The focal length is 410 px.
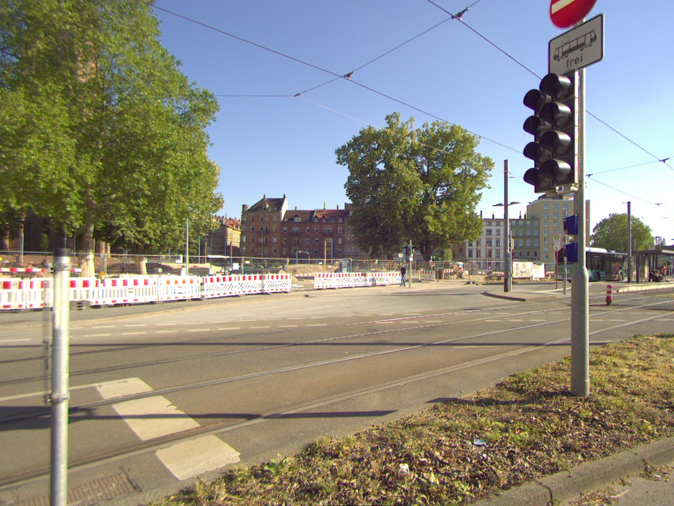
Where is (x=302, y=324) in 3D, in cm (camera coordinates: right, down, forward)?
(-81, 165, 999)

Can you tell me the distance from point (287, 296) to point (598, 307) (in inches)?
516

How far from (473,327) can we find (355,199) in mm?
47160

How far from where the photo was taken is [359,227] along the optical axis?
5468 cm

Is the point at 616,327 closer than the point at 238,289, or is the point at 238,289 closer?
the point at 616,327

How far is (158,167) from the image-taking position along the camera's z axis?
91.5 ft

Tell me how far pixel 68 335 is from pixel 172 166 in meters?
22.6

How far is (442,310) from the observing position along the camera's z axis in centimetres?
1289

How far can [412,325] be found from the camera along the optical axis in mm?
10006

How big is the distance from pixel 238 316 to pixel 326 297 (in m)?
7.77

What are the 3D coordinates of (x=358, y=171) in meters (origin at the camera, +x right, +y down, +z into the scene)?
(2.91, -10.43, 55.39)

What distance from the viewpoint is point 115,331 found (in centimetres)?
912

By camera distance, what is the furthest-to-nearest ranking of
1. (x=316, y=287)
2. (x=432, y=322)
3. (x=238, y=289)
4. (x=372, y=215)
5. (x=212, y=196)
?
(x=372, y=215)
(x=212, y=196)
(x=316, y=287)
(x=238, y=289)
(x=432, y=322)

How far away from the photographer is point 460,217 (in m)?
54.9

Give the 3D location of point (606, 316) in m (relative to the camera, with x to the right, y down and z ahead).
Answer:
(7.87, 1.78, 11.68)

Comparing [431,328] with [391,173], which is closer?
[431,328]

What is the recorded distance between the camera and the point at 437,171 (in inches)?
2110

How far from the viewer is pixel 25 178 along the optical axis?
25.9 m

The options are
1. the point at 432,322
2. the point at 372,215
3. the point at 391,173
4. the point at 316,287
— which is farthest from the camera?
the point at 372,215

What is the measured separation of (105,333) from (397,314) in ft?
23.6

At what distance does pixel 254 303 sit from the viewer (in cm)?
1646

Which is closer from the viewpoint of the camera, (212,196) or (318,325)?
(318,325)

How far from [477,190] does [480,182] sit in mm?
1578
